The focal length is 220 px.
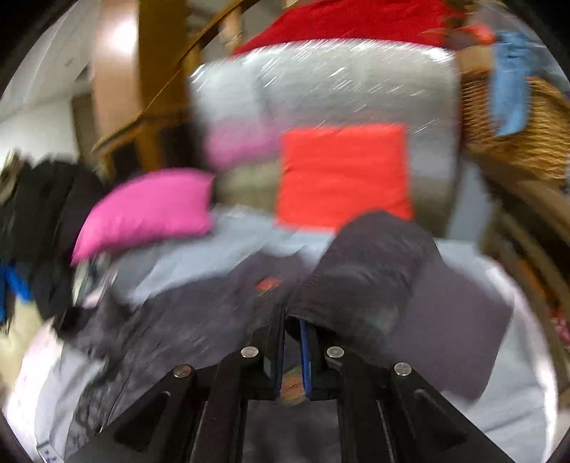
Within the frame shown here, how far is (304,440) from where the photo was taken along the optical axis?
0.166 metres

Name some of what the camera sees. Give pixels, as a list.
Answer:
- sleeve (371, 270)

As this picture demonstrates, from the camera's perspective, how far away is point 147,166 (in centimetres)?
66.9

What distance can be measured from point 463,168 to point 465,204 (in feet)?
0.483

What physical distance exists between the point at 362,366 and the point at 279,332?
0.036 m

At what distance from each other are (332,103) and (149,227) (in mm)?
639

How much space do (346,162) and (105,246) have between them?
691 mm

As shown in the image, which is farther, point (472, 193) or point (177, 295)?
point (472, 193)

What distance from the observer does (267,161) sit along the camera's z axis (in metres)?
0.785

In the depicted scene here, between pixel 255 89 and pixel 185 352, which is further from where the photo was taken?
pixel 255 89

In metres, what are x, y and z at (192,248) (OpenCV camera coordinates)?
(-0.225, -0.008, 0.476)

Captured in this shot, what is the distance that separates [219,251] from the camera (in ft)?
1.555

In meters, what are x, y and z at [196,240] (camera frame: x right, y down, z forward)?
(-0.219, -0.027, 0.486)

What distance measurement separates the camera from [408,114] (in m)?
0.516

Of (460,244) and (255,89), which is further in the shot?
(255,89)

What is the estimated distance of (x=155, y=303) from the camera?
371mm

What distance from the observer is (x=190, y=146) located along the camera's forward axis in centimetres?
80.3

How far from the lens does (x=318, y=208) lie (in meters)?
0.590
